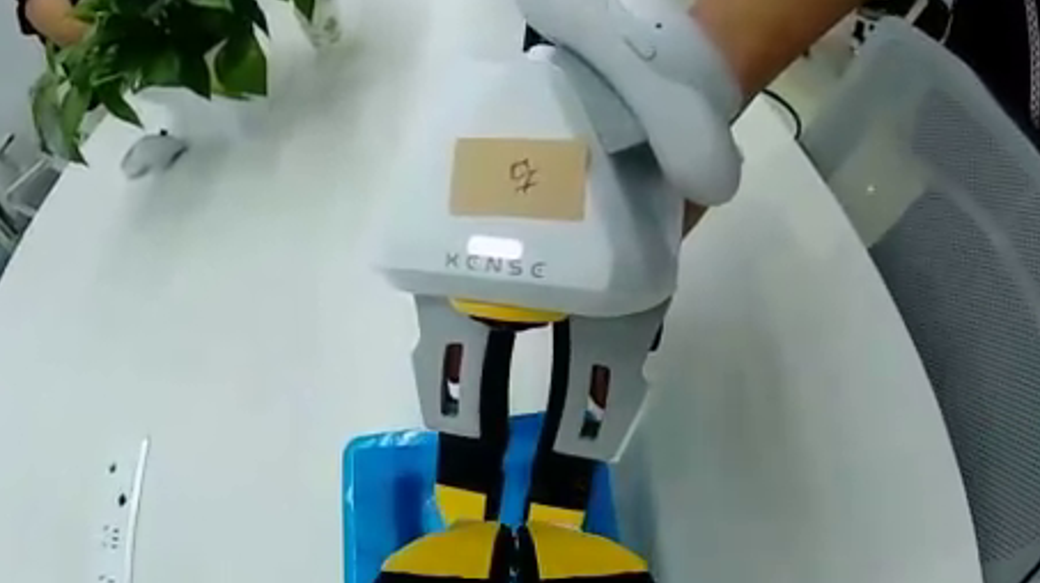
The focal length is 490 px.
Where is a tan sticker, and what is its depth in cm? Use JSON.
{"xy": [508, 177], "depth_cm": 8.8}
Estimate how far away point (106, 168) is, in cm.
58.4
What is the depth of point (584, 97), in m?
0.088
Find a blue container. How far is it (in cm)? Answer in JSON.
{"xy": [391, 510], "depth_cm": 23.7}
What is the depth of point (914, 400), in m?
0.231
